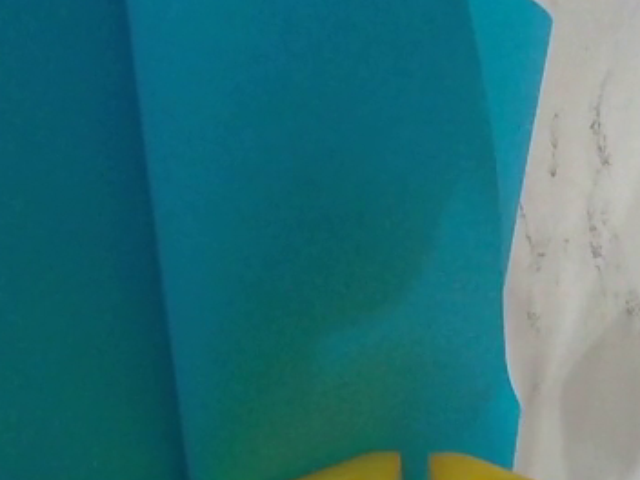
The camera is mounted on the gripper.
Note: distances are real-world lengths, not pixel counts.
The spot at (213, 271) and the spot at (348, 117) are 0.023 metres apart.
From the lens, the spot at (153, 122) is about 0.066 metres away.
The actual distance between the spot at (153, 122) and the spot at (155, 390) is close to 0.025 metres.
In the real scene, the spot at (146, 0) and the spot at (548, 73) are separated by 0.076 metres, point to point.
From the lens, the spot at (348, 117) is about 0.081 metres away.
